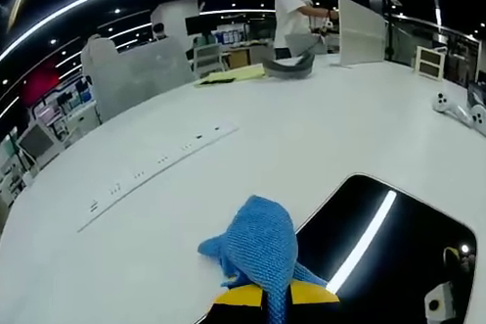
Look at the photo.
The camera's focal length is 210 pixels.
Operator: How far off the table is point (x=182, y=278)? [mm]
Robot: It's 0 mm up.
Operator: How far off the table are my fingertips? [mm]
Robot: The drop is 17 mm.
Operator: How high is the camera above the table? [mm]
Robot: The camera is at 138 mm.
